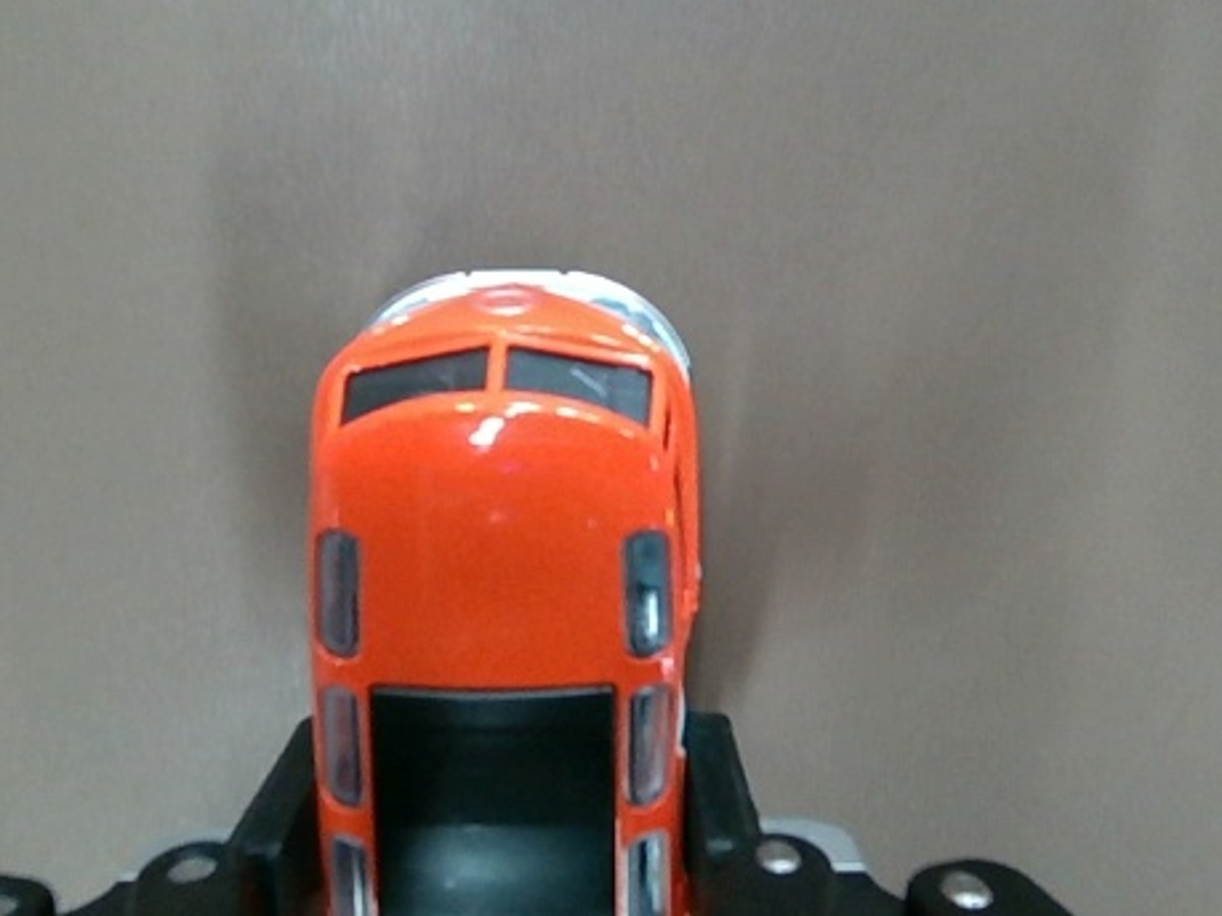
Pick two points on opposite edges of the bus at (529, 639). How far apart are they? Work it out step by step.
Real span ≈ 4.3 cm
Endpoints: (312, 639), (688, 639)
Apparent span = 688 − 312 = 376 px
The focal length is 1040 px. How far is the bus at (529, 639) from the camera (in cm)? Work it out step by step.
Distance = focal length × real span / apparent span = 1040 × 4.3 / 376 = 11.9 cm
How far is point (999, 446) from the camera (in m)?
0.163
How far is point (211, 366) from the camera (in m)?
0.157
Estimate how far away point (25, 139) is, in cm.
15.2
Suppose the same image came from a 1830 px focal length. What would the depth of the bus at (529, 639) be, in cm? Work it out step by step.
Distance = focal length × real span / apparent span = 1830 × 4.3 / 376 = 20.9 cm
